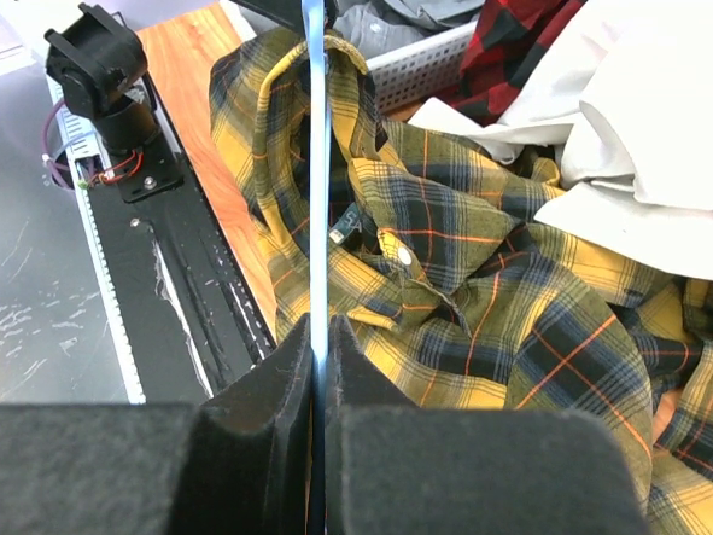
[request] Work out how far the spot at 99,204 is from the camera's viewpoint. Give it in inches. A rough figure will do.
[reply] 20 in
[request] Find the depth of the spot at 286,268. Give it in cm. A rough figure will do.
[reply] 45 cm
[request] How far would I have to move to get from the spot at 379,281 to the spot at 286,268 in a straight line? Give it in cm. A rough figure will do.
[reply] 11 cm
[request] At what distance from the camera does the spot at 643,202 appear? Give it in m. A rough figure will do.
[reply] 0.32 m
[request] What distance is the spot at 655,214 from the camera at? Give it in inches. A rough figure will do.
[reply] 14 in
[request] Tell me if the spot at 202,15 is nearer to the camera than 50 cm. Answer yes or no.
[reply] no
